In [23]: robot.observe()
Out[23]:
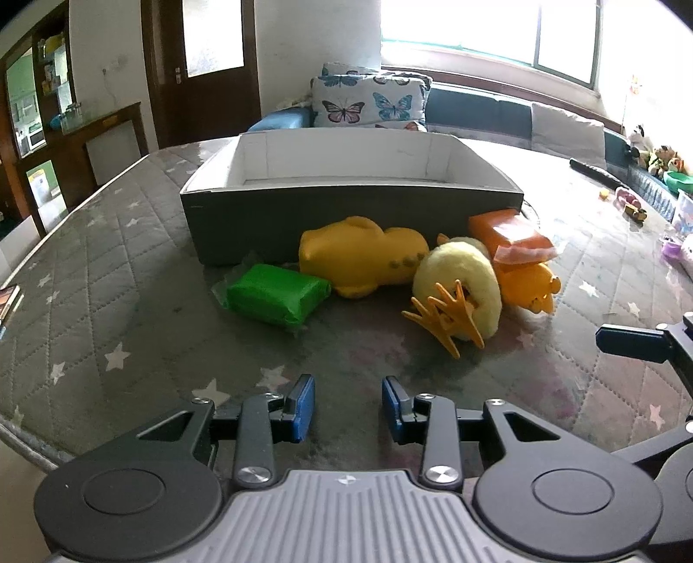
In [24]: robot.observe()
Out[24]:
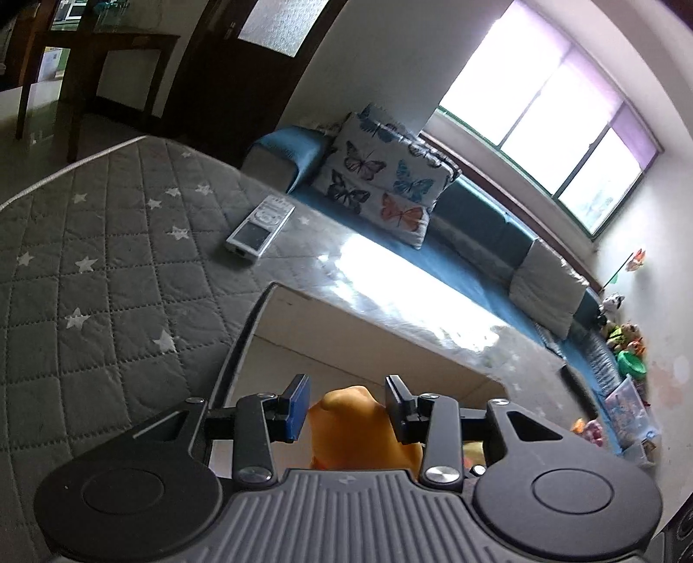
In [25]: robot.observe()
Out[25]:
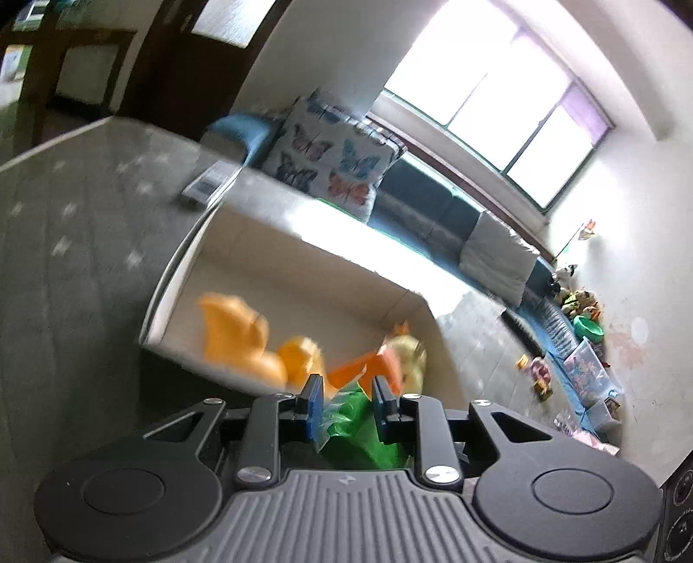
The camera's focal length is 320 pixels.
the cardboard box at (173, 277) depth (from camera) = 20.2 cm.
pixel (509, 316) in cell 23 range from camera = 22.1 cm.
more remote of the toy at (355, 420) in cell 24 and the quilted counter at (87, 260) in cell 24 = The quilted counter.
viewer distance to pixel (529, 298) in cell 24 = 182.2 cm.
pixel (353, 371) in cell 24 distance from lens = 32.0 cm.
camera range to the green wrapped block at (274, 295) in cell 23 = 19.5 cm.
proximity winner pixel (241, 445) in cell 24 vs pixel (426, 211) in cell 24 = Pixel (241, 445) in cell 24.
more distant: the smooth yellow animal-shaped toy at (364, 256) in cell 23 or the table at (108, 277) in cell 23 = The table.
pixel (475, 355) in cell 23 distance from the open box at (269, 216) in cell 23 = 17.5 cm.
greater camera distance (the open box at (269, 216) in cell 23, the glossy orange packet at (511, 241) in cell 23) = The open box.
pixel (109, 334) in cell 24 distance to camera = 21.4 cm.
